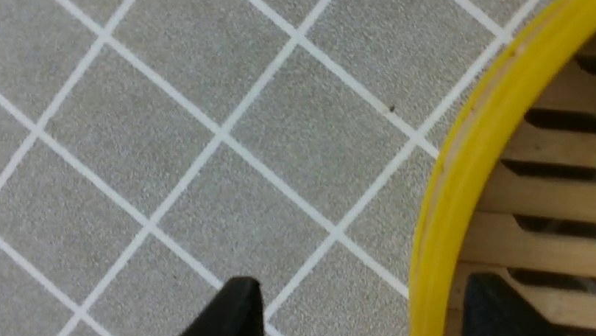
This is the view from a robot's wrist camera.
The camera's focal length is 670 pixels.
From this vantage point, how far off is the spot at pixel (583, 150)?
17.1 cm.
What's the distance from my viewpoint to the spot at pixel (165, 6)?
21.0 cm.
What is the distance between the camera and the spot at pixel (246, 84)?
21.0 cm.
